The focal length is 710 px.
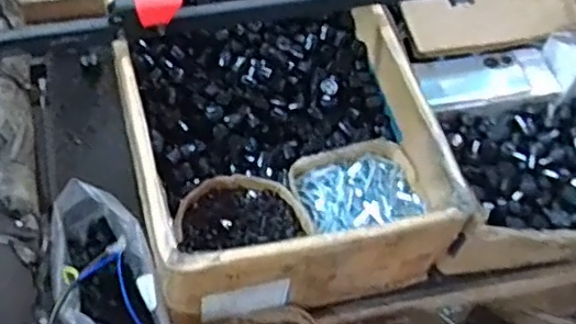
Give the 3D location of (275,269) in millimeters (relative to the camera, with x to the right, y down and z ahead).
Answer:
(-14, 114, 757)

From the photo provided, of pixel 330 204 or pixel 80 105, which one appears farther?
pixel 80 105

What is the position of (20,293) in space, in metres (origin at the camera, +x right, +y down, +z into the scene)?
(-0.276, 0.136, 0.720)

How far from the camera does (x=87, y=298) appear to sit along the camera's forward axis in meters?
0.85

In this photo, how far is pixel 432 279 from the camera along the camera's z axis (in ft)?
3.12

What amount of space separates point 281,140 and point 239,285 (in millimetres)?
243

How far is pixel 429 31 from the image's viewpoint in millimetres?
1030

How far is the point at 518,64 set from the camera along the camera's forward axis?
3.498ft

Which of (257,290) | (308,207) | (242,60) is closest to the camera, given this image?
(257,290)

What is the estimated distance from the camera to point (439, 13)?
3.377 feet

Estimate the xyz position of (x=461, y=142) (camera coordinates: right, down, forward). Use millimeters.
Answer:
(228, -26, 960)

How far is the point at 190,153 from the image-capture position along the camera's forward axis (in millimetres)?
902

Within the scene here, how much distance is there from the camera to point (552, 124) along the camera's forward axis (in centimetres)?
102.1

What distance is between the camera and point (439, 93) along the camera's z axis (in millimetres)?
1029

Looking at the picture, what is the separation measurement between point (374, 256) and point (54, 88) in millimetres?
541

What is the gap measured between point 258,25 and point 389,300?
0.42m

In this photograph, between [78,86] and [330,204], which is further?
[78,86]

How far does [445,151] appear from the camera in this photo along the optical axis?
0.82 m

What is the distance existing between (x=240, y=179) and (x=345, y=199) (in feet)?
0.44

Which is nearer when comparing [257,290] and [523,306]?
[257,290]

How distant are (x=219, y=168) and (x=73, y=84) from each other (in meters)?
0.30

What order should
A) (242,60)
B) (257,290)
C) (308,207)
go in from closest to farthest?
(257,290)
(308,207)
(242,60)

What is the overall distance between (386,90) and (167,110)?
0.980 feet
